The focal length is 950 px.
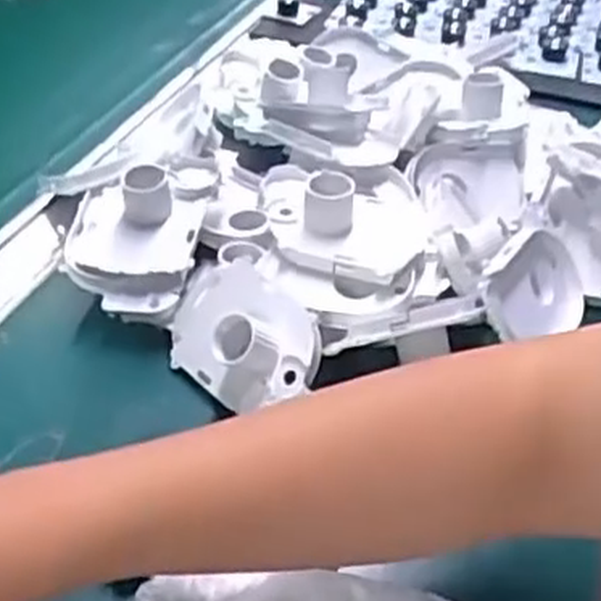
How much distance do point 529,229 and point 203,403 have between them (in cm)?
20.8

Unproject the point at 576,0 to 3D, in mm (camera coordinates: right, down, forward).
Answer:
(253, -273, 899)

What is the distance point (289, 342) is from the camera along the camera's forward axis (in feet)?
1.538

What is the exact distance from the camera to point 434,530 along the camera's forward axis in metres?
0.347

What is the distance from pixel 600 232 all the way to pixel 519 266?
0.250 feet

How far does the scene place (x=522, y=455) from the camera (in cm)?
33.8

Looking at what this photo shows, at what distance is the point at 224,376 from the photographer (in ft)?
1.553

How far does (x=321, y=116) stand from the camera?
23.93 inches

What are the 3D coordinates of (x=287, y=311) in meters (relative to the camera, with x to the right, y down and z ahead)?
(-0.006, 0.006, 0.475)

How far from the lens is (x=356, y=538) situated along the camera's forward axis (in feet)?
1.134

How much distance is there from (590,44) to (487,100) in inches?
10.68

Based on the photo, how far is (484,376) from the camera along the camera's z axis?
35.7cm

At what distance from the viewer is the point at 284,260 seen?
20.34 inches

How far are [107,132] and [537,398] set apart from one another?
51.4 cm

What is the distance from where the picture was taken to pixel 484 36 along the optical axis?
86.1cm

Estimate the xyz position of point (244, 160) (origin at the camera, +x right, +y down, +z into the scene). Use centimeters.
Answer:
(-3.8, -9.2, 64.0)

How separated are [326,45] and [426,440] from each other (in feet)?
1.496

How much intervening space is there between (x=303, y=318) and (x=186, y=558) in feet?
0.578
